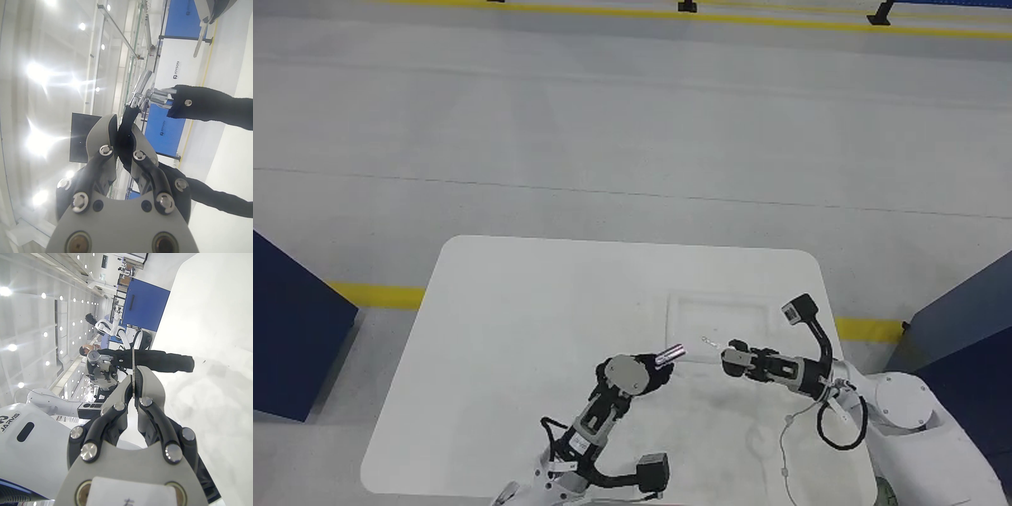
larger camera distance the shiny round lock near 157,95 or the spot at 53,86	spot at 53,86
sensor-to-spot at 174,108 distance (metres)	0.11
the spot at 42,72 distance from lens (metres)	3.35
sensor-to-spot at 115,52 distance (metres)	4.94
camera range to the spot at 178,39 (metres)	2.65
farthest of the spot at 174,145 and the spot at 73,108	spot at 73,108
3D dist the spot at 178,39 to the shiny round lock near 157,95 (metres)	3.48
